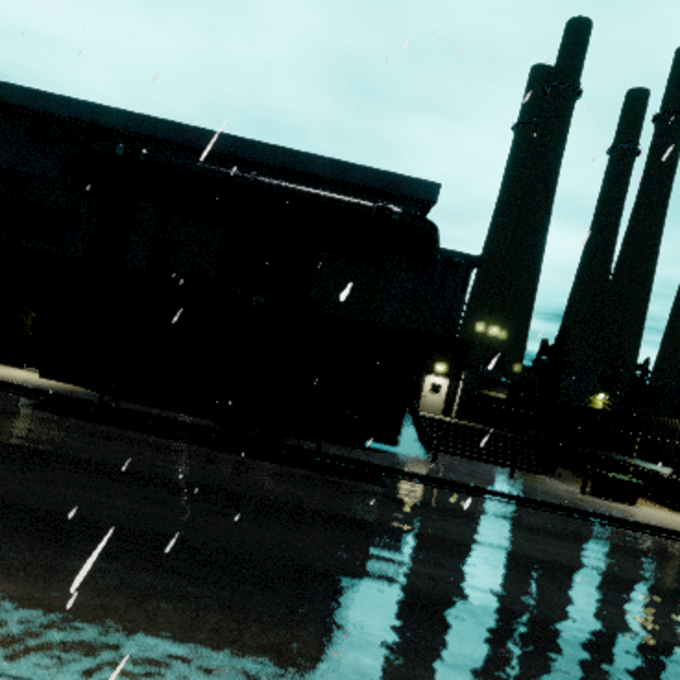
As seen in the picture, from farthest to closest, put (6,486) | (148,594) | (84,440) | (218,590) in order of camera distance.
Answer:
(84,440) > (6,486) > (218,590) > (148,594)

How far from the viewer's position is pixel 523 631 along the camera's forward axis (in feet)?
26.1

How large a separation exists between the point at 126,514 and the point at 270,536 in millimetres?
2364

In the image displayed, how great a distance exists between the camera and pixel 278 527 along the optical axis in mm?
10201

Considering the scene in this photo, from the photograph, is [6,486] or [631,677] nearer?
[631,677]

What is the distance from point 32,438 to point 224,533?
619 cm

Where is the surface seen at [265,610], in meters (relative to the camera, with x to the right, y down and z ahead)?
(-0.89, 3.22, 6.61)

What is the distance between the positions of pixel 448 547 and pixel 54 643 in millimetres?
8325

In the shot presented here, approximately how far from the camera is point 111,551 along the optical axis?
7.29 metres

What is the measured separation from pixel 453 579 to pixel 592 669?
2.73 metres

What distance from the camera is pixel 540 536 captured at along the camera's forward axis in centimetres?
1491

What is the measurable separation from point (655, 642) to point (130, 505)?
335 inches

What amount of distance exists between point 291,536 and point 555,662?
4481 mm

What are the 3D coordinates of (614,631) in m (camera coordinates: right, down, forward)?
(4.17, 4.50, 8.86)

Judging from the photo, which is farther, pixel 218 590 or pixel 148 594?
pixel 218 590

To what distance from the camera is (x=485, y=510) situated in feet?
55.2

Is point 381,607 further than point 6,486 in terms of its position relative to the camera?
No

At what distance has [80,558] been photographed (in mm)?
6824

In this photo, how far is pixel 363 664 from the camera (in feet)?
19.3

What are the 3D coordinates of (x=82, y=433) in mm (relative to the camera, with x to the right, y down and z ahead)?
(-6629, 2466, 14583)

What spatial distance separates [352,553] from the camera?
31.8 ft

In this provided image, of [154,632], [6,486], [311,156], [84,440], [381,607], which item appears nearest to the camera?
[154,632]

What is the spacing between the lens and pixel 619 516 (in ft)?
66.8
